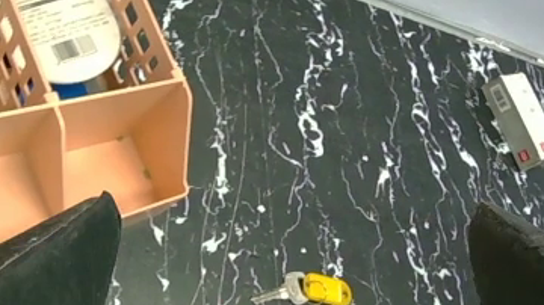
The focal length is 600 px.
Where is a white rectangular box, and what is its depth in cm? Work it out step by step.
Pixel: (511, 98)
Edge pixels: (501, 77), (542, 163)
Span in the image = √((542 - 501)² + (163 - 77)²) = 95 px
Actual span ≈ 11.2 cm
Distance = focal length × actual span / span in the image = 600 × 11.2 / 95 = 70.7 cm
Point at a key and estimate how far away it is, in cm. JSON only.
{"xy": [289, 292], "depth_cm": 45.2}
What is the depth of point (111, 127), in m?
0.386
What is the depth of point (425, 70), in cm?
68.1
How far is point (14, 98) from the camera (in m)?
0.348
